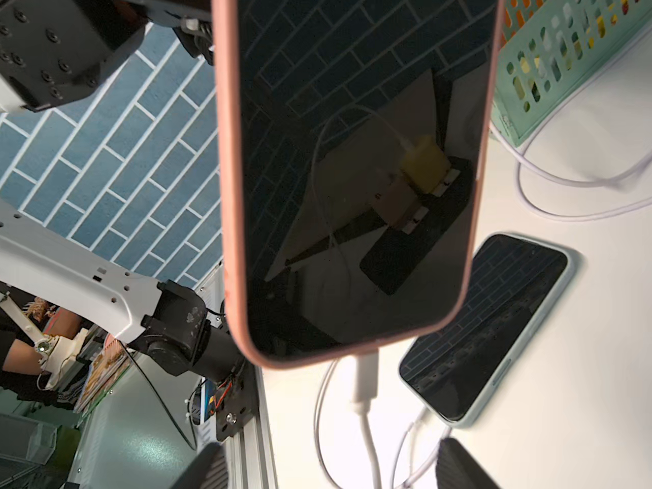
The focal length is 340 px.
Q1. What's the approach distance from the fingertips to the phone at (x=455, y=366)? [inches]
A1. 5.6 in

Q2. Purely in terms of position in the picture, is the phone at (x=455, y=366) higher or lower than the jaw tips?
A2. Higher

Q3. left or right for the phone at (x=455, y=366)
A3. Right

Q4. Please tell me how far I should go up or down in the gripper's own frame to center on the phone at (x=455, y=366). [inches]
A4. Down 4.0 in

